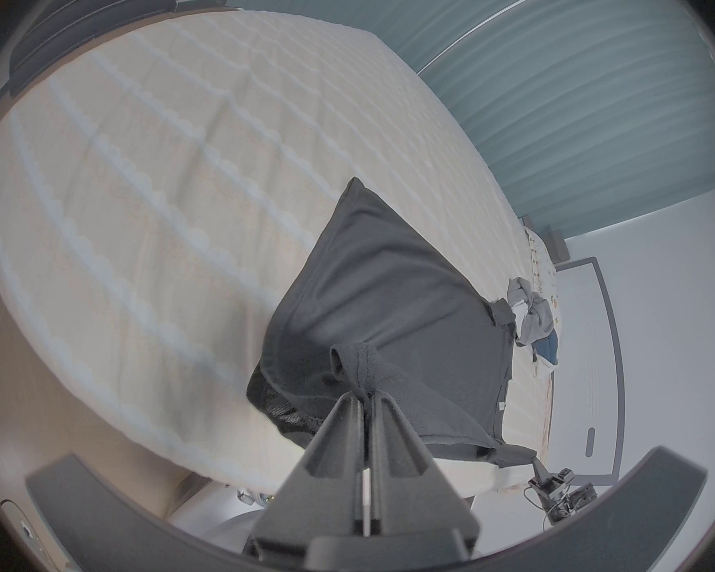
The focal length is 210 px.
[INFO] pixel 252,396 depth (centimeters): 15.4
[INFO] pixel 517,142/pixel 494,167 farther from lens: pixel 494,167
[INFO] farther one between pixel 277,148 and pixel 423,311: pixel 423,311
